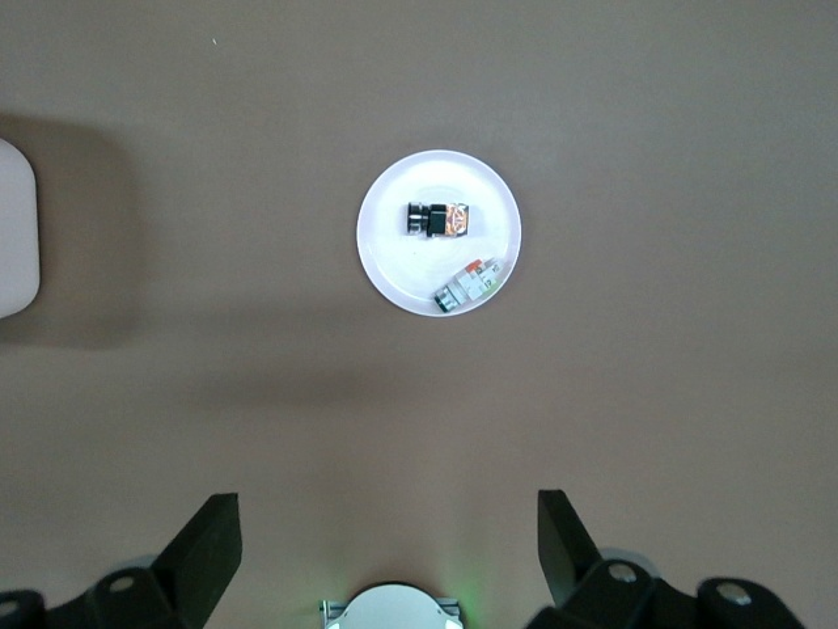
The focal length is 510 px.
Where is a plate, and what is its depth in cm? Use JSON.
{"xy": [393, 262], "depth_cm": 58.6}
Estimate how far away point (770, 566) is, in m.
0.677
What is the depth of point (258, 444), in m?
0.629
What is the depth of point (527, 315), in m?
0.602
